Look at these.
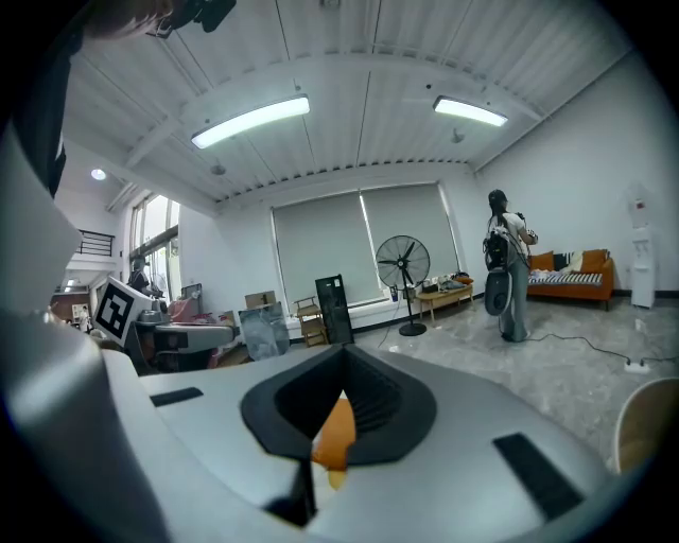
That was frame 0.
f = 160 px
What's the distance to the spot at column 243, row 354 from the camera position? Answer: 6.8 ft.
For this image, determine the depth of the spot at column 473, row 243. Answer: 8.9 ft.
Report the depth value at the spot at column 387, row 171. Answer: 8.8 ft.
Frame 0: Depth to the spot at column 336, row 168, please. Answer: 8.4 ft.
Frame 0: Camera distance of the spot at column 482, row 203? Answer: 8.9 ft.
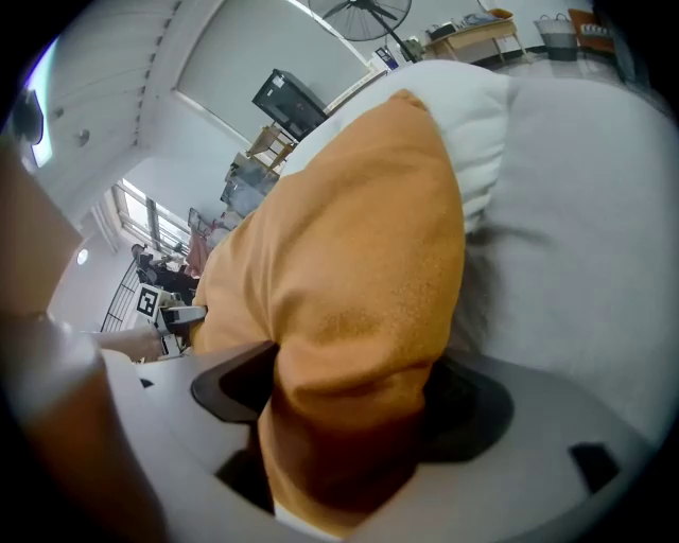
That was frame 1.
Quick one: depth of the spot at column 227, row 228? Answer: 7.2 ft.
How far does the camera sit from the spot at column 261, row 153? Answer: 6.0 ft.
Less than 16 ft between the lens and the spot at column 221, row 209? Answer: Yes.
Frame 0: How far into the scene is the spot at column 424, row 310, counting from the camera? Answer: 8.6 ft.
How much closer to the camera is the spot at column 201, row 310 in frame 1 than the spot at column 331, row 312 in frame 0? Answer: 6.3 ft.
